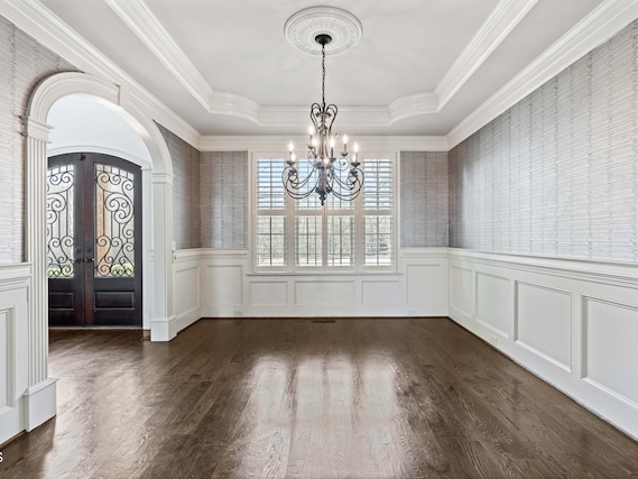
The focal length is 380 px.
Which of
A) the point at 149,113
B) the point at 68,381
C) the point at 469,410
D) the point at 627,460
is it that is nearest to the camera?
the point at 627,460

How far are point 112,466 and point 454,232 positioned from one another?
504 cm

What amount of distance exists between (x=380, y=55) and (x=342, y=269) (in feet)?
10.5

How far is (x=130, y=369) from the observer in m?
3.75

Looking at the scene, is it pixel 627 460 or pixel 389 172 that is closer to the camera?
pixel 627 460

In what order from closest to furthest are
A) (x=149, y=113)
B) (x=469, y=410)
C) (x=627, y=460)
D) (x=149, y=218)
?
(x=627, y=460) → (x=469, y=410) → (x=149, y=113) → (x=149, y=218)

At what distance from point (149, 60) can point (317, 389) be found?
3214 millimetres

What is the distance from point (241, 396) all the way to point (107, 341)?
2686mm

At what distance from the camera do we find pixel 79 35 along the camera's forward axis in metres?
2.97

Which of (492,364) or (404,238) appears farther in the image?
(404,238)

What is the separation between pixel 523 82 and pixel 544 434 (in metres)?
3.12

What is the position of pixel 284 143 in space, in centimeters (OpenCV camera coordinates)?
(-54, -150, 592)

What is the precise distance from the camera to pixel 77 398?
10.1ft

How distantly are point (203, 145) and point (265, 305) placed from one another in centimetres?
266

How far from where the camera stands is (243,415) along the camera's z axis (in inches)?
107

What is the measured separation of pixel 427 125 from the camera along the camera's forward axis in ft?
17.6

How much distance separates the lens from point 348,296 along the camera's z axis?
19.6 ft

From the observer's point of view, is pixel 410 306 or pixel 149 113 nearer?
pixel 149 113

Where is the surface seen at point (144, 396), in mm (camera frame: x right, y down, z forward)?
(-1406, 1263, 3092)

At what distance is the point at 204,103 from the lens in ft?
14.9

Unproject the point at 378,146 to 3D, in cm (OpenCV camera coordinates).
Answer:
(93, -145, 593)

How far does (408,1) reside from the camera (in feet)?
9.38

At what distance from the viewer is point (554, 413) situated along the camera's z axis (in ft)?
8.97
